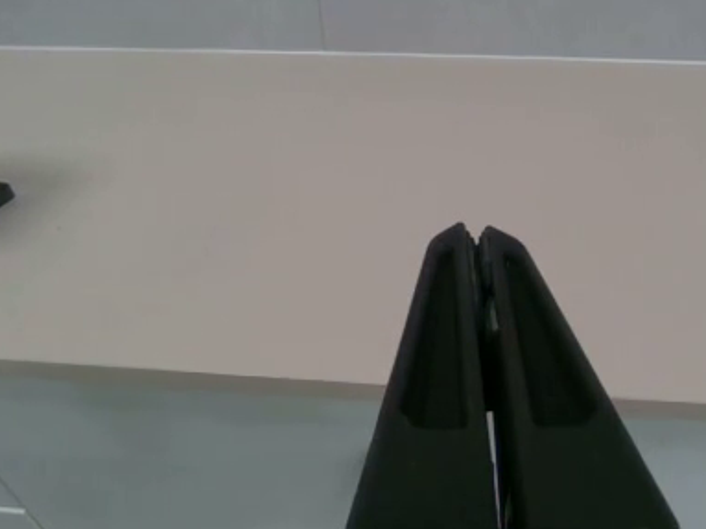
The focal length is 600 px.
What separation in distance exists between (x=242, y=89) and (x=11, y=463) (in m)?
0.46

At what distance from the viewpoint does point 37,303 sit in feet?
1.59

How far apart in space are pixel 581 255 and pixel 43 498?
0.57 metres

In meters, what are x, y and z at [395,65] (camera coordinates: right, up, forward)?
(0.055, 0.252, 0.757)

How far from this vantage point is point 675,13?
0.75 meters

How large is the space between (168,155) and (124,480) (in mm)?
312

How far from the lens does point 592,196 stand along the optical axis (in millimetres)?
518

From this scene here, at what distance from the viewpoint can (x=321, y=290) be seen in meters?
0.46

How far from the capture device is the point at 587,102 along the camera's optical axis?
65.1 cm

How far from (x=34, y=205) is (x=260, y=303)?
0.27 metres

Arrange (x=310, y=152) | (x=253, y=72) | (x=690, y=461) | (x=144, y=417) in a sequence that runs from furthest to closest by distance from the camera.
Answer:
1. (x=253, y=72)
2. (x=310, y=152)
3. (x=144, y=417)
4. (x=690, y=461)

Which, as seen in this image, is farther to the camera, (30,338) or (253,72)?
(253,72)

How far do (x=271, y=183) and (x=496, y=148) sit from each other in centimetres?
22.3

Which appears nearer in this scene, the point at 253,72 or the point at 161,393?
the point at 161,393

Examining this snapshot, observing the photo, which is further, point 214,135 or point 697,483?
point 214,135

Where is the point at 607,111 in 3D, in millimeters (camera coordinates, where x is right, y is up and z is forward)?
(283, 170, 634)

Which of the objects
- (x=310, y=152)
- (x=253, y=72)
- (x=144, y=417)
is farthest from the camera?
(x=253, y=72)

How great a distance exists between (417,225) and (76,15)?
71.7cm

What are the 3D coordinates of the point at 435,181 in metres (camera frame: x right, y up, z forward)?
(0.078, 0.077, 0.553)

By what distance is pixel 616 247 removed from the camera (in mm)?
464

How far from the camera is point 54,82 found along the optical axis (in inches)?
31.86

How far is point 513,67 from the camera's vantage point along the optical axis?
2.411ft

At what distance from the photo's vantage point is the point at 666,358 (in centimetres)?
37.9
